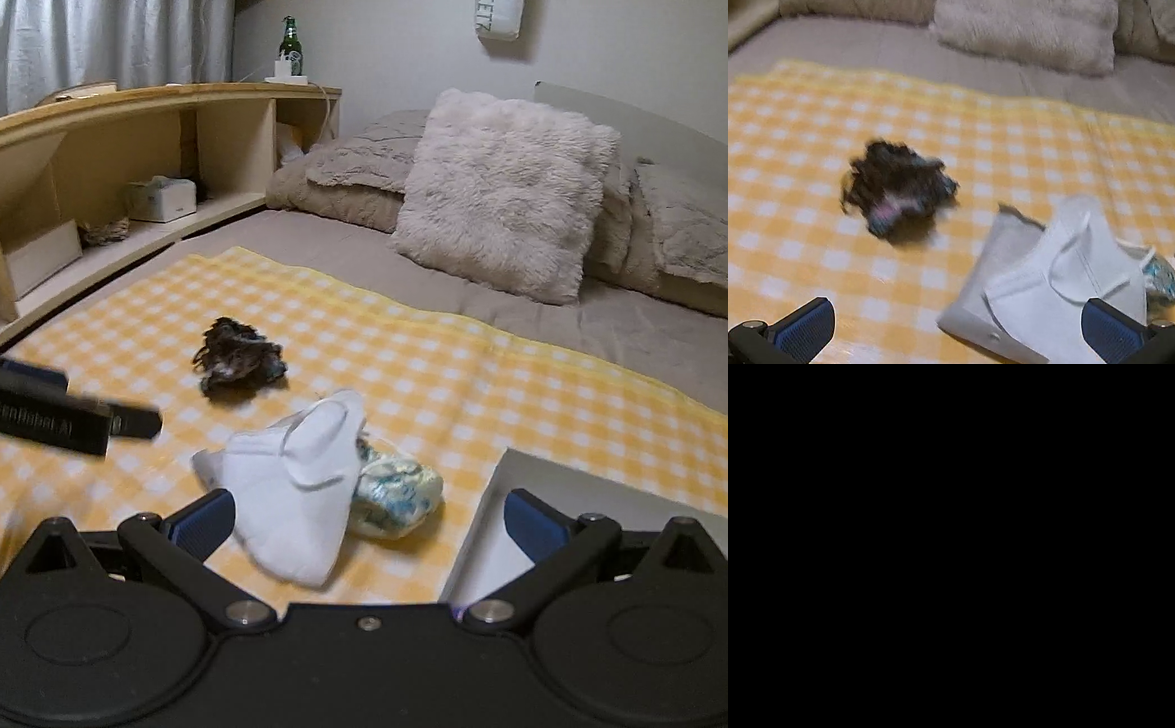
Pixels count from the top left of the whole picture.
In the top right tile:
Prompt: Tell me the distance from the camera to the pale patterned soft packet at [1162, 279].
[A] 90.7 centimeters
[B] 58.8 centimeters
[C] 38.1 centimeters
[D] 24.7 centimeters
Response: [D] 24.7 centimeters

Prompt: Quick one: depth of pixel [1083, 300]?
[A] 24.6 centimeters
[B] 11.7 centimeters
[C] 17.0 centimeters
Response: [A] 24.6 centimeters

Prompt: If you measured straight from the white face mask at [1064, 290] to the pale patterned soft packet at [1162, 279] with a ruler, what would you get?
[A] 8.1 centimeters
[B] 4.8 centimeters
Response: [A] 8.1 centimeters

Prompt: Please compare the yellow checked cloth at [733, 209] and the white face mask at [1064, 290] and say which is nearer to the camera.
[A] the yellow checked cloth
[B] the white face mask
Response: [B] the white face mask

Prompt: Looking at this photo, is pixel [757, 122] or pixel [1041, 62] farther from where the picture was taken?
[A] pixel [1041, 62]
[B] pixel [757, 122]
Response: [A] pixel [1041, 62]

